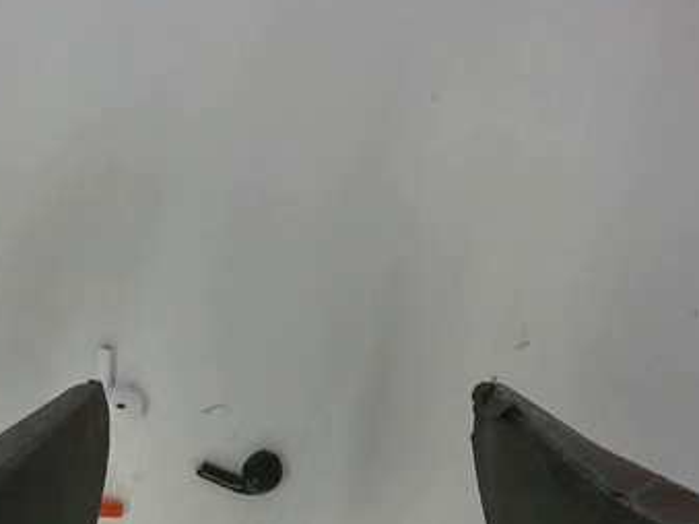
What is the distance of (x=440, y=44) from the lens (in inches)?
13.73

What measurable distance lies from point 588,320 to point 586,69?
107 millimetres

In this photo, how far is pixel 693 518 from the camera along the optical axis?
0.086 m

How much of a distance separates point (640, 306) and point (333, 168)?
0.136 meters

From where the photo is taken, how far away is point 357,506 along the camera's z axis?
30.6 centimetres

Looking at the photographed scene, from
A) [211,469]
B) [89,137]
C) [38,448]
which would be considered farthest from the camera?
[89,137]

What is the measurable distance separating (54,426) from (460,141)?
25.4cm

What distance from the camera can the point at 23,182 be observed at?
0.325 metres

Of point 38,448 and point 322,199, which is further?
point 322,199

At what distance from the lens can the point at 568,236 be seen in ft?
1.096

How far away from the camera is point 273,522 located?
30.2cm

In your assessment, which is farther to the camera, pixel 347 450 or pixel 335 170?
pixel 335 170

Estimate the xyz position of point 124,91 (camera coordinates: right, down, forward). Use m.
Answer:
(-0.094, -0.071, 0.336)

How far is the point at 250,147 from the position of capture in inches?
13.15

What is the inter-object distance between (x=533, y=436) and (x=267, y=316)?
213 millimetres

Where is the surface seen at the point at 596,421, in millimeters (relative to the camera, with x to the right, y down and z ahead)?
(97, 63, 319)

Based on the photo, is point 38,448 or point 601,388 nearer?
point 38,448

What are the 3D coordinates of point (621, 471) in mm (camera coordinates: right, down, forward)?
(34, 26, 102)

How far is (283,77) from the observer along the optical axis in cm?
34.1

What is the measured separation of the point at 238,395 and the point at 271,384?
14mm

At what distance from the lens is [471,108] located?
34.3cm

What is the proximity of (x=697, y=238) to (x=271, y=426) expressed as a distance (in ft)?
0.621

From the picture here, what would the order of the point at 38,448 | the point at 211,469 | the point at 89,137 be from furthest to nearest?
the point at 89,137 > the point at 211,469 > the point at 38,448
